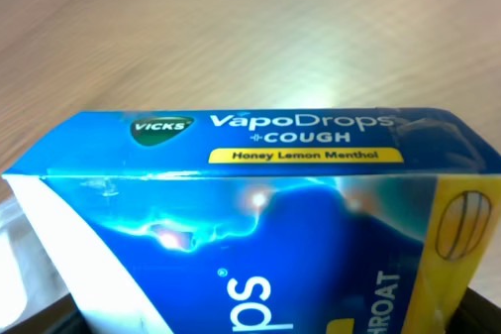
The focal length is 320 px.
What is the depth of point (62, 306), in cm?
6.2
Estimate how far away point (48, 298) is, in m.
0.337
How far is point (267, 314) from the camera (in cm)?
6.5
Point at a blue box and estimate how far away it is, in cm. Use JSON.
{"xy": [255, 215], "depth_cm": 5.5}
